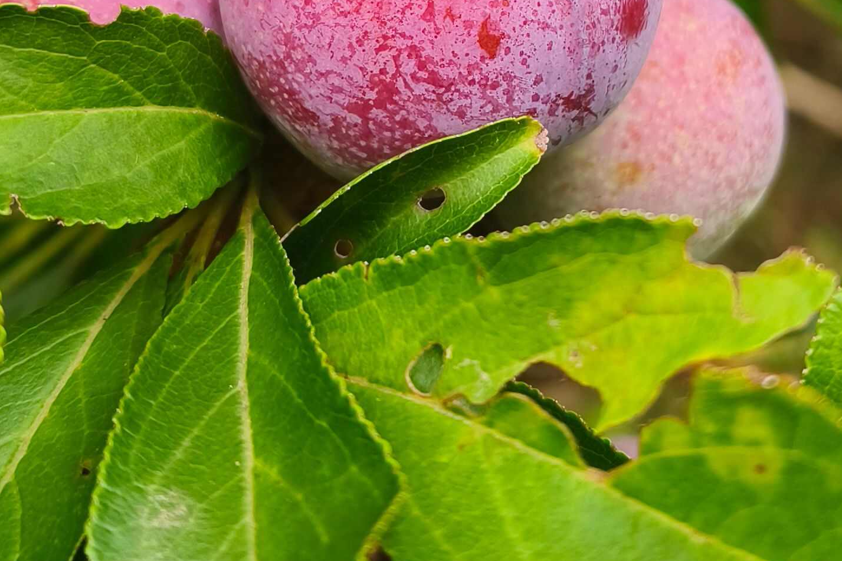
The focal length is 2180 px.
how far away is the leaf with holes seen at (x=556, y=311) from the camera in this shot
Round it. Answer in a sentence.
The camera sees the leaf with holes seen at (x=556, y=311) at a depth of 23 cm.
I need to know: is the surface at (x=29, y=535) over 10 cm from the camera?
yes
What is the direct line distance between the leaf with holes seen at (x=556, y=311) and the surface at (x=29, y=535)? Round it. Answer in a sentence.
The estimated distance from the surface at (x=29, y=535) to the leaf with holes seen at (x=556, y=311) is 6 cm.
Distance of the surface at (x=513, y=485) from the lens? Round it. Answer in a sentence.
The distance between the lens and the surface at (x=513, y=485) is 22 cm.
